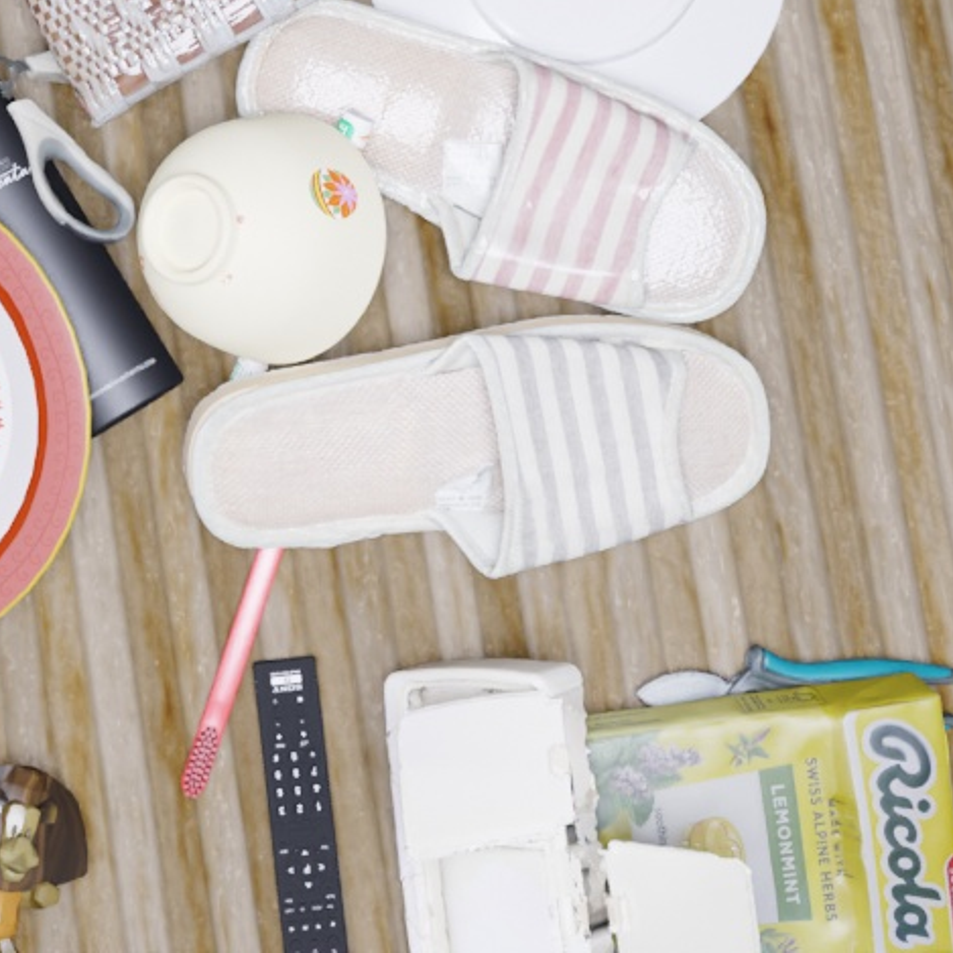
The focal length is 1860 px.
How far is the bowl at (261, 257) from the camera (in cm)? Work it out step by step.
Opposite edges: (262, 114), (262, 368)
Real span ≈ 11.4 cm
Span in the image = 368 - 114 = 254 px
Depth = focal length * real span / span in the image = 1860 * 11.4 / 254 = 83.5 cm
